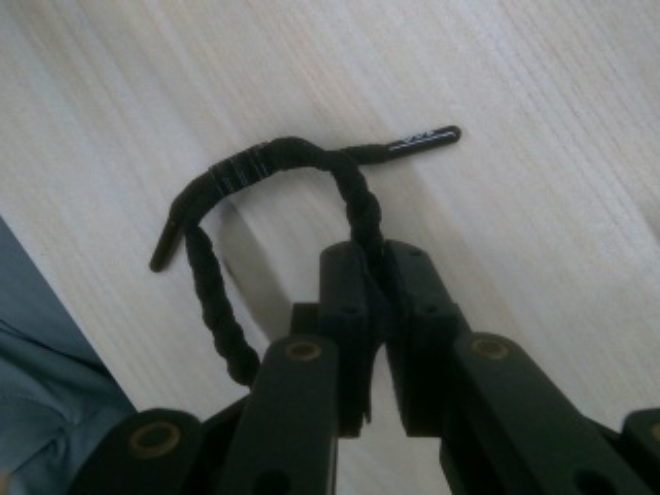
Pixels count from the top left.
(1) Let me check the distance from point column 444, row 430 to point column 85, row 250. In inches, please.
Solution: 4.5
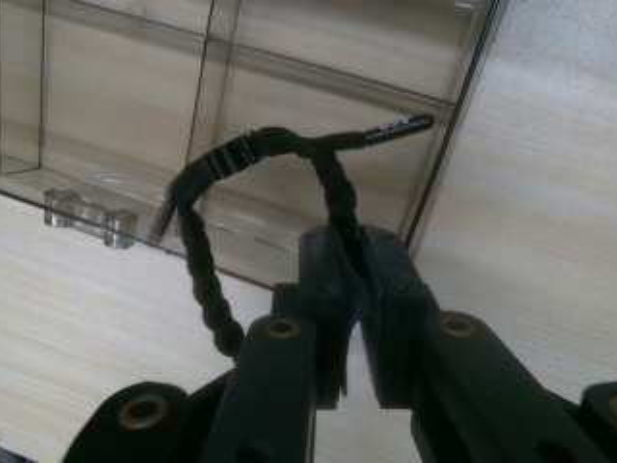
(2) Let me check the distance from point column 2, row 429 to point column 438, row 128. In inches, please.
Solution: 10.0
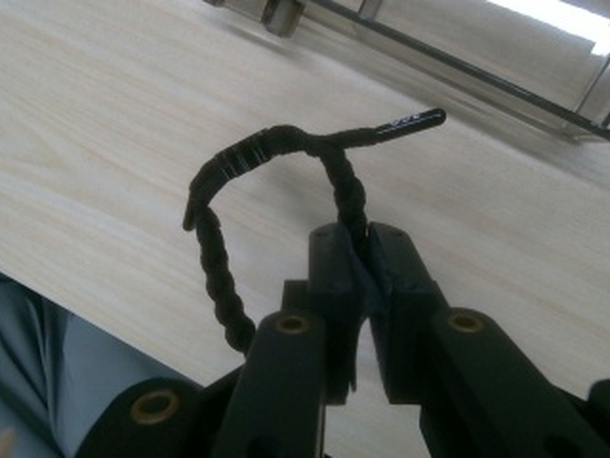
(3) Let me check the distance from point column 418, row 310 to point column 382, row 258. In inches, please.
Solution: 0.6
